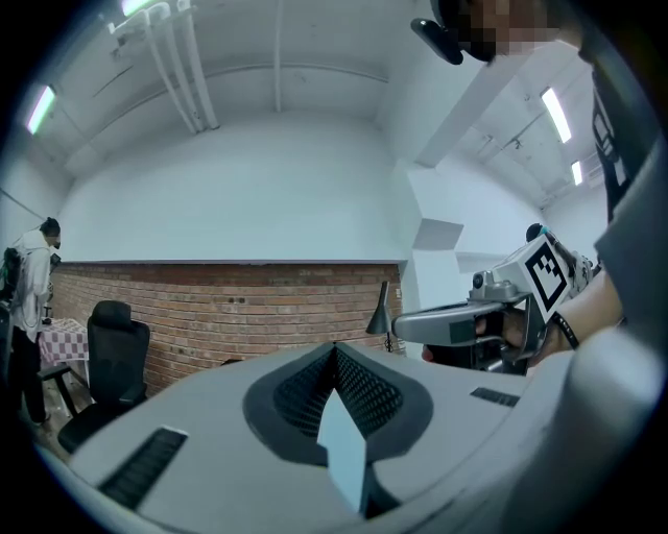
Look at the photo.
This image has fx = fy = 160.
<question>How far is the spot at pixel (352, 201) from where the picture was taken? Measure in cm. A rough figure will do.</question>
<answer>About 100 cm.</answer>
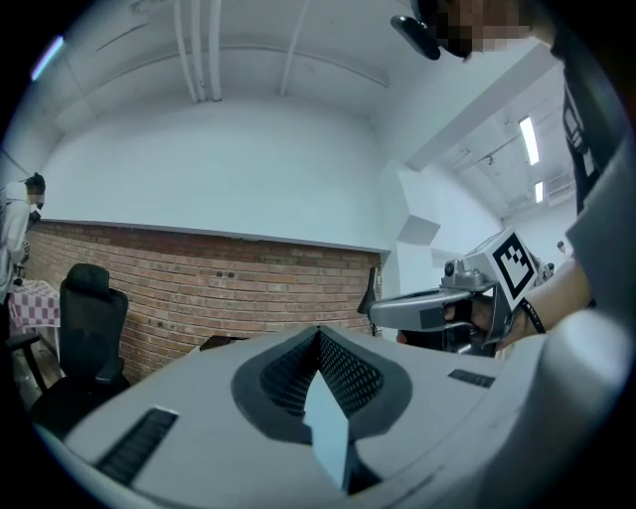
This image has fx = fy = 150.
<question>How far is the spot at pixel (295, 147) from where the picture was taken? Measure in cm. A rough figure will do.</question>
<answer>About 98 cm.</answer>
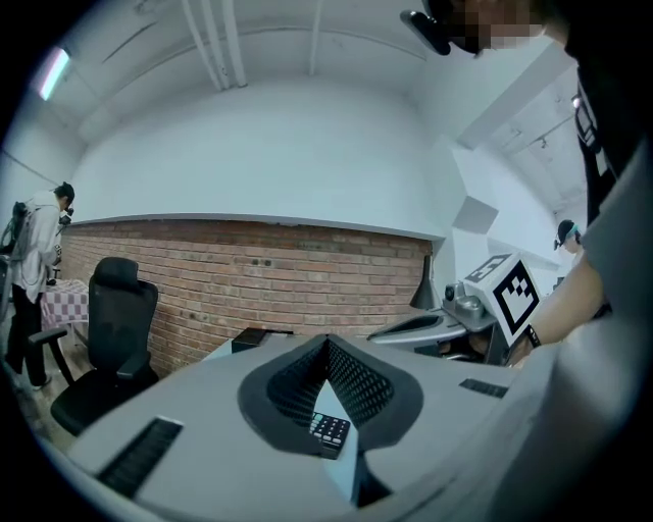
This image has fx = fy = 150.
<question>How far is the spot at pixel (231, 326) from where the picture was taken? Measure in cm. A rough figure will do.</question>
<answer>About 72 cm.</answer>
